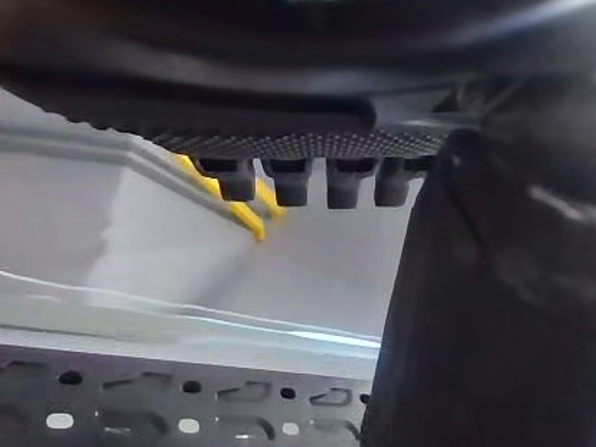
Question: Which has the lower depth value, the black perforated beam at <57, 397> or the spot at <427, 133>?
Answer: The spot at <427, 133>.

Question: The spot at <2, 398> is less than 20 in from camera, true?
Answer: Yes.

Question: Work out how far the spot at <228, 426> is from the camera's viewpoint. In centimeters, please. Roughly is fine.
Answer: ~24 cm.

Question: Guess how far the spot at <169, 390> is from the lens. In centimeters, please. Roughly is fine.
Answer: ~24 cm.

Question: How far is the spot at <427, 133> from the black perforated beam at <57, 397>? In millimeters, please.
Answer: ~225 mm.

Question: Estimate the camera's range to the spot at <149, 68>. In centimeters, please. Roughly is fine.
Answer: ~5 cm.

